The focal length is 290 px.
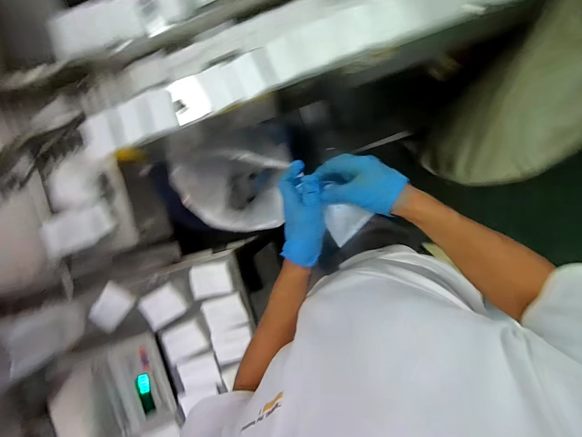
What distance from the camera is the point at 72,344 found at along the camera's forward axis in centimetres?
64.3

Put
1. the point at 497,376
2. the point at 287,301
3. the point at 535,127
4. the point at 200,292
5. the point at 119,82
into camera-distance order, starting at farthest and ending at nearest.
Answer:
the point at 535,127 > the point at 119,82 > the point at 200,292 > the point at 287,301 > the point at 497,376

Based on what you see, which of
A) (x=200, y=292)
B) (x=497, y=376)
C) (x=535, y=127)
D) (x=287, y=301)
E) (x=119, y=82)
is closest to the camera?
(x=497, y=376)

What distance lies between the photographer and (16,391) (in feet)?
1.765

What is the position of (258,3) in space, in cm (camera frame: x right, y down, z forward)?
(-7.1, -47.5, 63.1)

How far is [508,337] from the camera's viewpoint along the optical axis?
235 mm

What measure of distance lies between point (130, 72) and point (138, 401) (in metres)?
0.745

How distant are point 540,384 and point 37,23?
1.150 metres

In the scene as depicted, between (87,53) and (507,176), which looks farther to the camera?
(507,176)

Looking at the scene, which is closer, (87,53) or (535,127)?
(87,53)

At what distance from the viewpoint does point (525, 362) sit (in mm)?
209

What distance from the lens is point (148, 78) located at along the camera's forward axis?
676 millimetres

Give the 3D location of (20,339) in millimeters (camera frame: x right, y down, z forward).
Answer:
(-497, 222, 524)

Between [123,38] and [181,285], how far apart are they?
56.8 cm

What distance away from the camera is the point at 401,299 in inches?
12.90

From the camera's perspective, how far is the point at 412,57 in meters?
1.237

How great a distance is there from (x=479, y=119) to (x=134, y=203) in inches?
51.23

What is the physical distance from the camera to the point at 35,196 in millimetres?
658

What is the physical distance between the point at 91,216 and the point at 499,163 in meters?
1.326

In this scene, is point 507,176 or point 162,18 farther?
point 507,176

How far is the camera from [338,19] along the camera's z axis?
1.888 feet

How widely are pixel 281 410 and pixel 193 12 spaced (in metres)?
0.725

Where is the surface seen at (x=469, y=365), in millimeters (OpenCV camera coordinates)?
(139, 114, 222)
